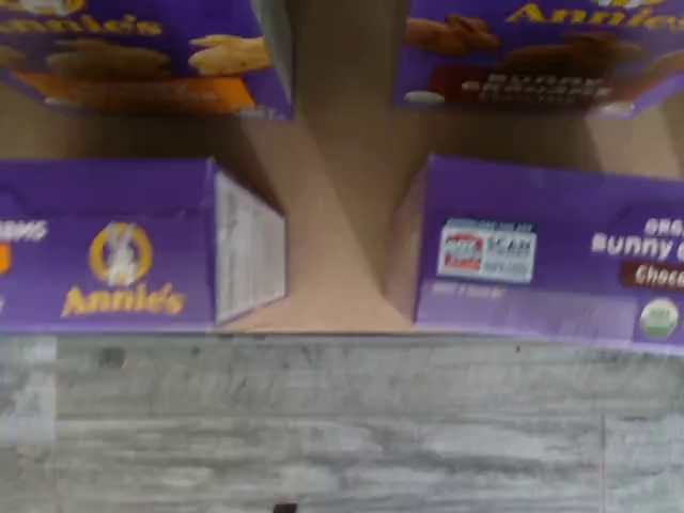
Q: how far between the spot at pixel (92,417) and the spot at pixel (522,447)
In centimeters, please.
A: approx. 29.3 centimeters
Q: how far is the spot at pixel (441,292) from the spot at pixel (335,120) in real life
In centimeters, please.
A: approx. 22.2 centimeters
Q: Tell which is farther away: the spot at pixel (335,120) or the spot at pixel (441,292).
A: the spot at pixel (335,120)
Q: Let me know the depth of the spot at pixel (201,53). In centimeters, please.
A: approx. 25.9 centimeters
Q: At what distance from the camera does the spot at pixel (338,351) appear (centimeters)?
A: approx. 44.2 centimeters
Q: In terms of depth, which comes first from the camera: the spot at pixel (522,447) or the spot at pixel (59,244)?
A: the spot at pixel (59,244)
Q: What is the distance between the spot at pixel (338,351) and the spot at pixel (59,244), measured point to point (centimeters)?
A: approx. 28.6 centimeters
